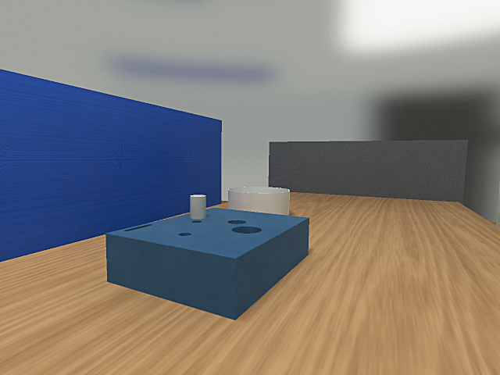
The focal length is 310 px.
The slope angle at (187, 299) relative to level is 90°.
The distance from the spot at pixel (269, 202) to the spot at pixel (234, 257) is 40.5 centimeters.
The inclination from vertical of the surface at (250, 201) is 1°.
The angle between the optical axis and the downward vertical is 84°.
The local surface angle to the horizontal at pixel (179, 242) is 1°.
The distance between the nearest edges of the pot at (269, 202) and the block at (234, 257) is 15.8 centimeters.
